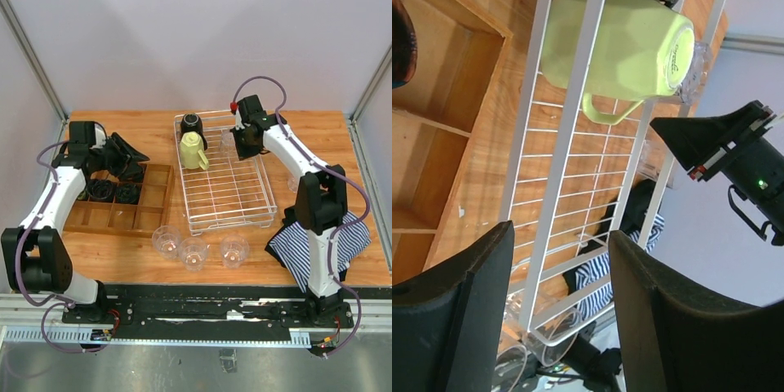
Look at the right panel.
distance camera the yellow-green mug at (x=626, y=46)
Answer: 240 mm.
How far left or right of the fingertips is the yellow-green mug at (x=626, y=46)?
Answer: 44 mm to the right.
